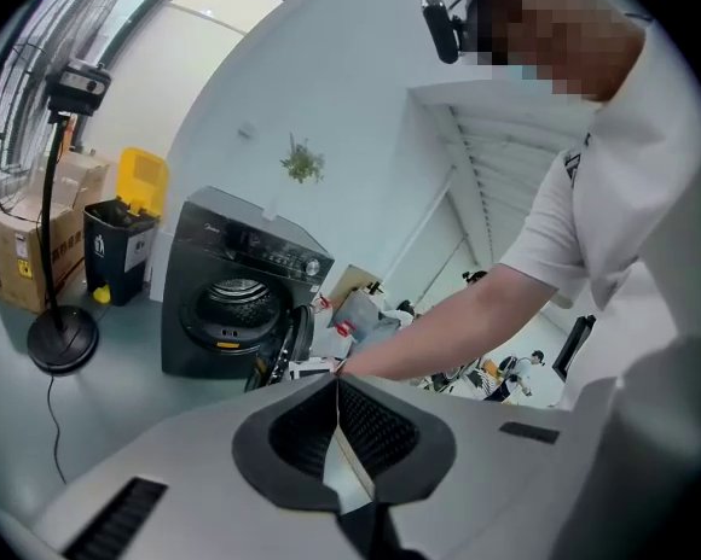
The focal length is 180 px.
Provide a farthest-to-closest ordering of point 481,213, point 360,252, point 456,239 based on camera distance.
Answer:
point 456,239, point 481,213, point 360,252

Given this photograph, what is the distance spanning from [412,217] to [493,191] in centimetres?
134.2

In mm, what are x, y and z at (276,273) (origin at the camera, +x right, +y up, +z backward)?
(-269, 26, -632)

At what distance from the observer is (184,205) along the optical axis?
1.233 ft

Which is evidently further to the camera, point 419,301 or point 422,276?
point 419,301

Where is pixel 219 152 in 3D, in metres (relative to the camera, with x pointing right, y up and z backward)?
(-0.739, 0.755, -0.791)

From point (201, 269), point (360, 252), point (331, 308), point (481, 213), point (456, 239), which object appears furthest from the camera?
point (456, 239)

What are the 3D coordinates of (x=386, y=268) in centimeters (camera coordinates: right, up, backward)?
(41.3, 13.4, -210.8)

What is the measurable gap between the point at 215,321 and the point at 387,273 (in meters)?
1.829

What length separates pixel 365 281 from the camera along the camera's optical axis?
2036 mm

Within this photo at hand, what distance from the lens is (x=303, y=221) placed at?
1.306 m

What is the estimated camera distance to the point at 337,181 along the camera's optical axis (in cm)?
128.2

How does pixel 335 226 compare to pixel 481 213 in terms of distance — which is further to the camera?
pixel 481 213

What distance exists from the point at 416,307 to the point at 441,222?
1748mm

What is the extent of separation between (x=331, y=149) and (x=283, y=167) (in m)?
0.654

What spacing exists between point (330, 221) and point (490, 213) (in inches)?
107.77

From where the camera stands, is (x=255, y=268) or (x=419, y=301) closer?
(x=255, y=268)

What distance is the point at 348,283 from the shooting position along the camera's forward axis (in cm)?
190.5

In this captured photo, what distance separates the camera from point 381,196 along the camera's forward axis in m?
1.552

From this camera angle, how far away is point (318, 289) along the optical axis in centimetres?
77.9

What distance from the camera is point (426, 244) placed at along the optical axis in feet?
8.298

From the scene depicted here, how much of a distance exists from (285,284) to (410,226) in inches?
66.33

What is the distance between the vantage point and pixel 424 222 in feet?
6.550
